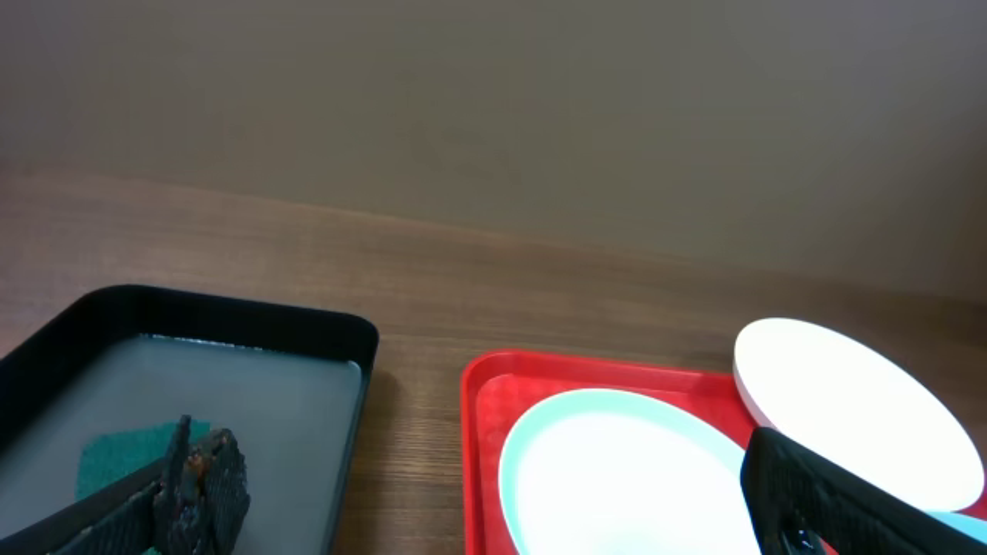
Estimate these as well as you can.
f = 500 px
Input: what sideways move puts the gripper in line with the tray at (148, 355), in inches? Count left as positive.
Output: 9.0
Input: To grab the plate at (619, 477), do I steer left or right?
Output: right
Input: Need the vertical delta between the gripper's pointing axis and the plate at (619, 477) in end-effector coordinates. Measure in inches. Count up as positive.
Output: -7.2
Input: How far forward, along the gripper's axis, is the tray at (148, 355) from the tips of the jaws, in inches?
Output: 7.9
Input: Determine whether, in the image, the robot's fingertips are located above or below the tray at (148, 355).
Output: below
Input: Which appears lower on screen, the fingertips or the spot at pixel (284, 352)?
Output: the fingertips
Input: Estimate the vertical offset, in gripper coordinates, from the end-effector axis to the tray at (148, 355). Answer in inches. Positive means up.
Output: -4.6
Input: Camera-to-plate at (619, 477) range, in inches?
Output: 12.6
